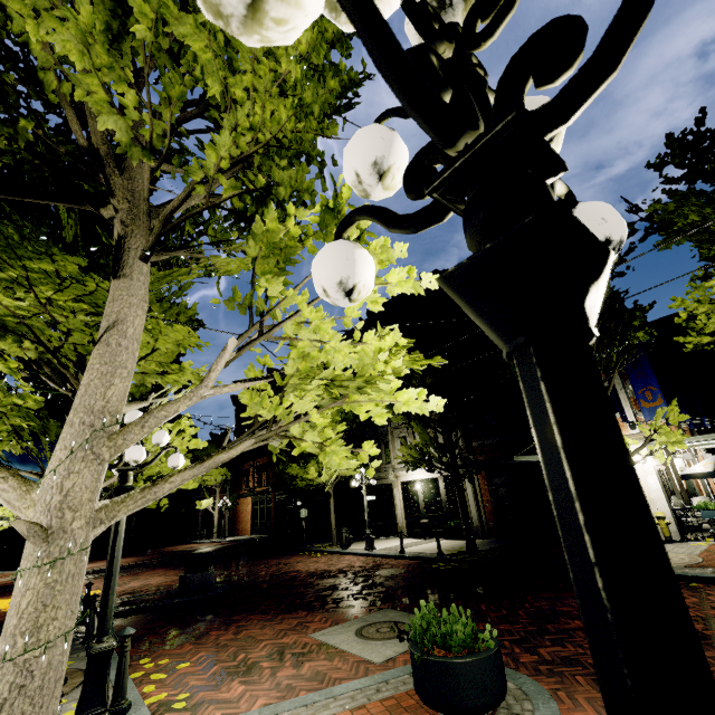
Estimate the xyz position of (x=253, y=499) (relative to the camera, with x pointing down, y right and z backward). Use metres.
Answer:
(14.09, -10.34, -35.38)

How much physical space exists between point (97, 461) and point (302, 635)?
6671 millimetres

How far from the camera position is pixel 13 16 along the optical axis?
8.13 ft

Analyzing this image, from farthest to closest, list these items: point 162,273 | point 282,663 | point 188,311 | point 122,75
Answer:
point 188,311 > point 282,663 > point 162,273 > point 122,75

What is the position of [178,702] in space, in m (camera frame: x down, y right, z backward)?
(4.67, -2.43, -4.84)

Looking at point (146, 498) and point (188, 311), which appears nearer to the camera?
point (146, 498)

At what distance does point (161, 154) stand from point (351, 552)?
17448 millimetres

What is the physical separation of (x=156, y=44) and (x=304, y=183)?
1.58 metres

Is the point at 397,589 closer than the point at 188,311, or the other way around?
the point at 188,311

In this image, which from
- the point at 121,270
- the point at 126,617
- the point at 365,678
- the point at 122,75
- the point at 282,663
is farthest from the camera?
the point at 126,617

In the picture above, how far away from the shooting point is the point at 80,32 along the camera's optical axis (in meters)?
2.10

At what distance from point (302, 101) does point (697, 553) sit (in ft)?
46.1

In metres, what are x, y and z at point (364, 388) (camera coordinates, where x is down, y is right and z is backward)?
(0.23, 0.05, -2.62)

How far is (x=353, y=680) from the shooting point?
462 centimetres

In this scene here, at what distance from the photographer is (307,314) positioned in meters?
2.53

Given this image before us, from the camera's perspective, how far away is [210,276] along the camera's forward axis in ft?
15.4

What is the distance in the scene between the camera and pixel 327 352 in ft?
8.38

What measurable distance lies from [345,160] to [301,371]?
5.17 ft

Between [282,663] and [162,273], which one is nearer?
[162,273]

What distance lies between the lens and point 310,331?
2529 millimetres

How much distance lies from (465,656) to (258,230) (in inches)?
181

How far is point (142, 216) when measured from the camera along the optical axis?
301 centimetres

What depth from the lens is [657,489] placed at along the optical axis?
1207 centimetres
